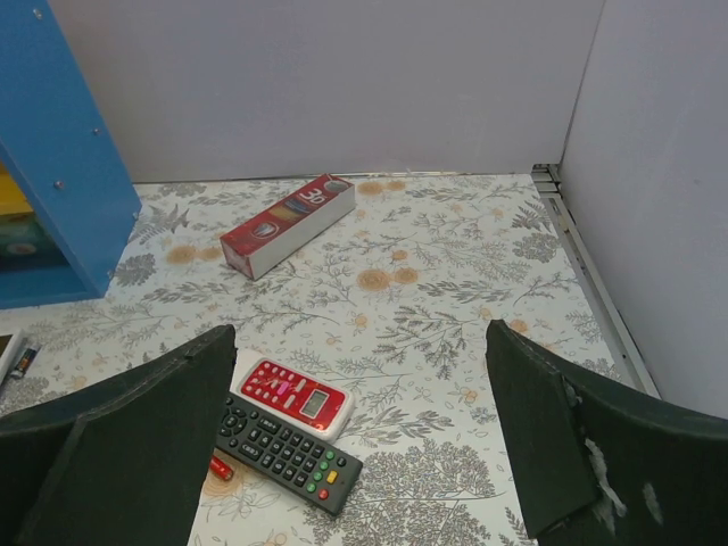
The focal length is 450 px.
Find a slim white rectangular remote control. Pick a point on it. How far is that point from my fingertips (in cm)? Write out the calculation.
Where the fingertips would meet: pixel (360, 335), depth ≈ 14.9 cm
Slim white rectangular remote control: pixel (299, 398), depth ≈ 41.1 cm
Forward = object depth - fingertip depth = 41.1 - 14.9 = 26.2 cm
Right of the fingertips ≈ -5.8 cm
Down from the fingertips ≈ 9.2 cm
Total distance = sqrt(forward^2 + right^2 + down^2) = sqrt(26.2^2 + (-5.8)^2 + 9.2^2) = 28.4 cm
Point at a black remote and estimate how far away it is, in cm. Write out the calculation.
Location: (304, 463)
Edges: (271, 478), (297, 429)
Size in pixels = sqrt((297 - 271)^2 + (478 - 429)^2) = 55 px
True size ≈ 4.4 cm
Depth = focal length * true size / size in pixels = 450 * 4.4 / 55 = 36.0 cm
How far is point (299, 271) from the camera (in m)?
0.561
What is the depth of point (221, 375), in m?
0.133
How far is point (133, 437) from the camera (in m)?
0.084
